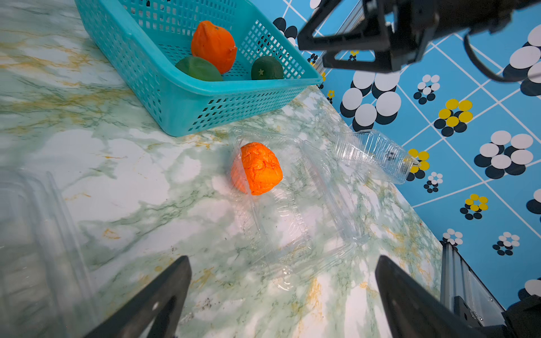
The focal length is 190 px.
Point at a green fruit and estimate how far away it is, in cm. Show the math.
Pixel: (267, 69)
Opposite edges: (251, 68), (282, 67)
Span in the image = √((282 - 251)² + (68 - 67)²) = 31 px
Real span ≈ 6.6 cm
Distance = focal length · real span / span in the image = 190 · 6.6 / 31 = 40.5 cm
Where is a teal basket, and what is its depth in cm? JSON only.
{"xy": [141, 32], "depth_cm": 15.4}
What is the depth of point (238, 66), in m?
0.456
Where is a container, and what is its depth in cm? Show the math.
Pixel: (303, 231)
Opposite edges: (259, 130), (319, 271)
Span in the image = √((319 - 259)² + (271 - 130)²) = 153 px
Real span ≈ 23.5 cm
Distance = focal length · real span / span in the image = 190 · 23.5 / 153 = 29.2 cm
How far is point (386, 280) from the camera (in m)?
0.086
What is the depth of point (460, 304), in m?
0.383
